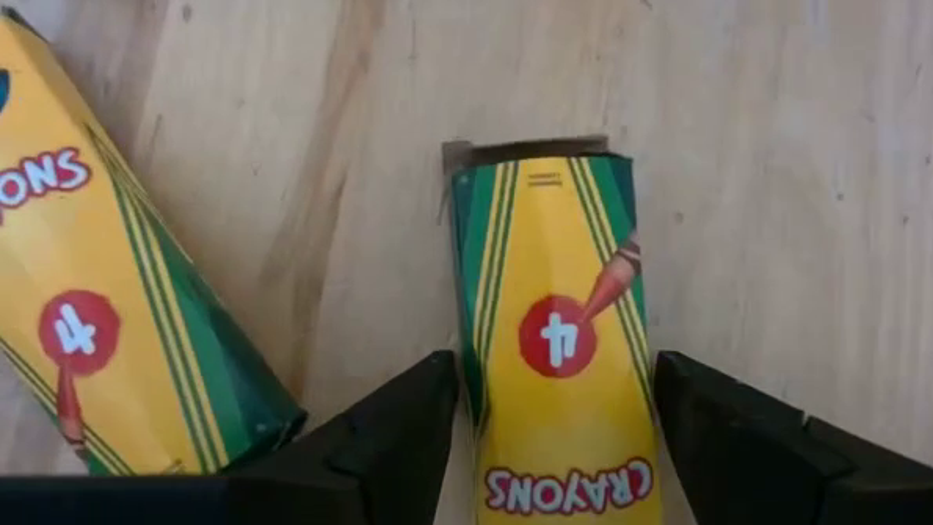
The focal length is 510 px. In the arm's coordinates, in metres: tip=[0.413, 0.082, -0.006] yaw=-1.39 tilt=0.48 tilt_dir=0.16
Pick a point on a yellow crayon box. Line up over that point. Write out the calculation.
Yellow crayon box: pixel (544, 240)
Where the gripper would land: (554, 368)
Offset right in the image ≈ -0.004 m
Offset up in the image ≈ 0.024 m
Image right, in the arm's axes = (cos(yaw), sin(yaw)) = (cos(-1.39), sin(-1.39)) = (0.180, -0.984)
Image up, in the arm's axes = (-sin(yaw), cos(yaw)) = (0.984, 0.180)
Move = offset right · image right + offset up · image up = -0.004 · (0.180, -0.984) + 0.024 · (0.984, 0.180) = (0.023, 0.008) m
Target = tip + move = (0.413, 0.082) + (0.023, 0.008) = (0.436, 0.090) m
Length of the move = √(0.023² + 0.008²) = 0.024 m
Lined up before the move (within 0.02 m)? 0.024 ≥ 0.02, so no
